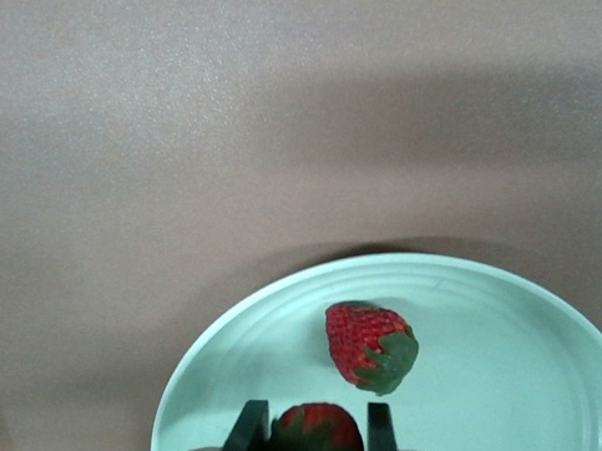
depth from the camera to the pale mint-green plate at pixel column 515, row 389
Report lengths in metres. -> 0.205 metres from the camera.
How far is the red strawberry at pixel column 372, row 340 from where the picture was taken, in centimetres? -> The camera is 16.8 centimetres from the red strawberry at pixel column 372, row 340.
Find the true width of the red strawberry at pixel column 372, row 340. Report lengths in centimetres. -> About 3.5 centimetres.
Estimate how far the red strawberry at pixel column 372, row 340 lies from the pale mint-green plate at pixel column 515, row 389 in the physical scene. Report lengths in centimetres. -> Roughly 7.8 centimetres in a straight line.
